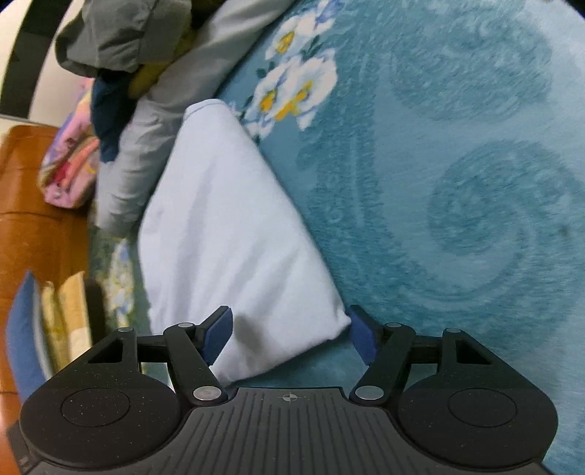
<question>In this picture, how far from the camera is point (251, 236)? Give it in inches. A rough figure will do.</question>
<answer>Looks like 6 inches.</answer>
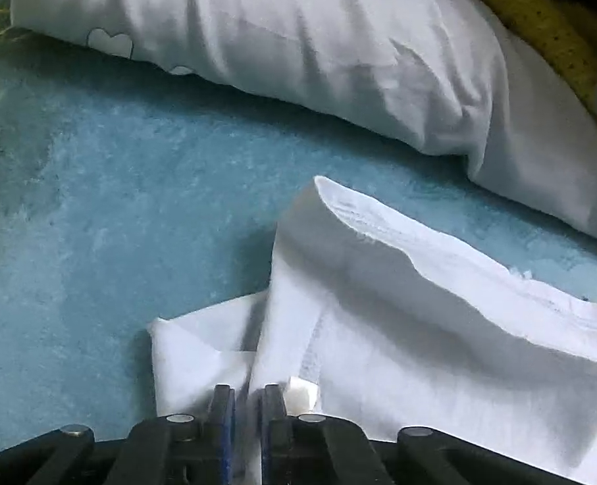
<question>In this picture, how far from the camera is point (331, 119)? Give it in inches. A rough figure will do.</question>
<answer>Looks like 10 inches.</answer>
